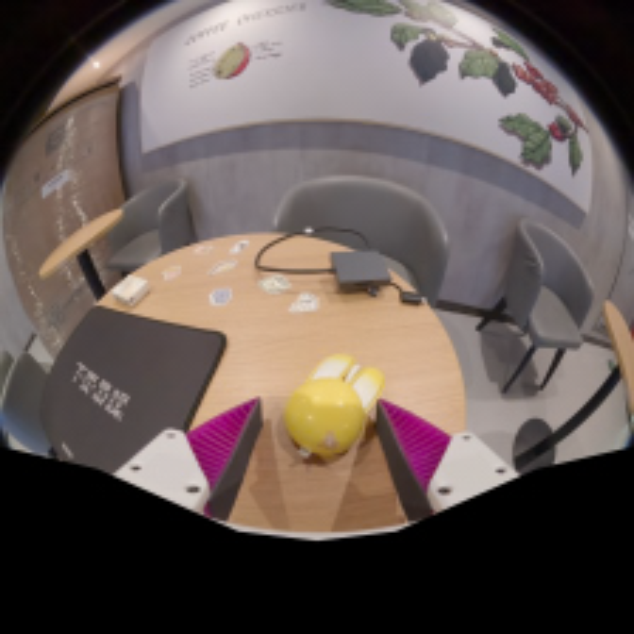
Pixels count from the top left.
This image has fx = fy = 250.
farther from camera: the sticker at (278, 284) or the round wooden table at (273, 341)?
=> sticker
